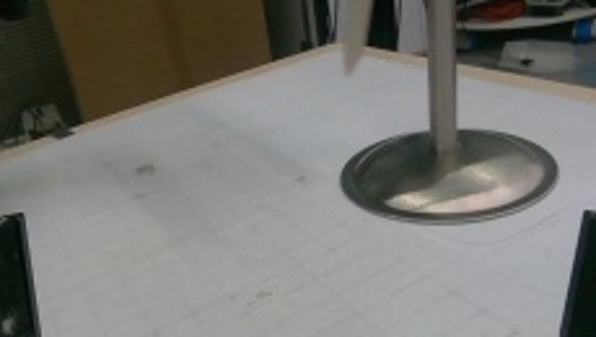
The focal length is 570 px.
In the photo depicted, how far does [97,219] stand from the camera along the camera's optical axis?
43.1 centimetres

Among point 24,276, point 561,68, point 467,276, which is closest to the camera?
point 24,276

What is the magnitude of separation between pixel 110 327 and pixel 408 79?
1.425 feet

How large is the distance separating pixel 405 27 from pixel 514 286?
1.396 meters

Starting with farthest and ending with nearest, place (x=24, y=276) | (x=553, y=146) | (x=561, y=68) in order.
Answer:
1. (x=561, y=68)
2. (x=553, y=146)
3. (x=24, y=276)

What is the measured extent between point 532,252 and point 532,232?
0.022 metres

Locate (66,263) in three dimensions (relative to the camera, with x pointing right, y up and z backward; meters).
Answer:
(-0.162, -0.066, -0.374)

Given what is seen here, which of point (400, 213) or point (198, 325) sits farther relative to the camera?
point (400, 213)

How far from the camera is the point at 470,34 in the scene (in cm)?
289.0

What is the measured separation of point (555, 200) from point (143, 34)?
160.7 cm

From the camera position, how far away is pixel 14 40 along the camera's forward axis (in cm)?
227.9

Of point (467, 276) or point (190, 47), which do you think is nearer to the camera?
point (467, 276)

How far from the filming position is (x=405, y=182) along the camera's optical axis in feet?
1.313

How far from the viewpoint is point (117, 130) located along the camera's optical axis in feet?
2.013

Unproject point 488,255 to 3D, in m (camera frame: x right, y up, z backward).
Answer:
(0.105, -0.049, -0.324)

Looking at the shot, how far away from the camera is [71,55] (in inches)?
65.59

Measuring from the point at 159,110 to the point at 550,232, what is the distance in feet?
1.511

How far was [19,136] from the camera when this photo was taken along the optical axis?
6.359ft

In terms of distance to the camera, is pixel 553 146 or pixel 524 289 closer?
pixel 524 289

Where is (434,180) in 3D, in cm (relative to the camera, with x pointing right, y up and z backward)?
(9.1, -0.9, -39.5)

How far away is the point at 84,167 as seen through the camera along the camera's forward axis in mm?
533

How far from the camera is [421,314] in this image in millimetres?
286

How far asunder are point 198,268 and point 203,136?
0.778 ft
